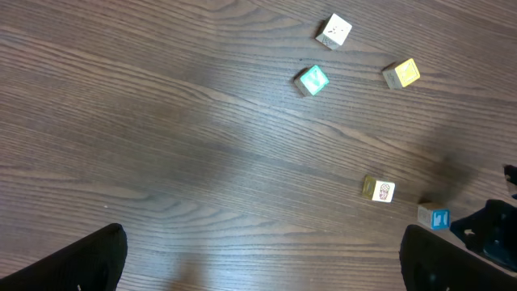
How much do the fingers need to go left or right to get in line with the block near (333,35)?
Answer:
Right by 9.5 cm
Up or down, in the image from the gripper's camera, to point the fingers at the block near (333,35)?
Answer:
Up
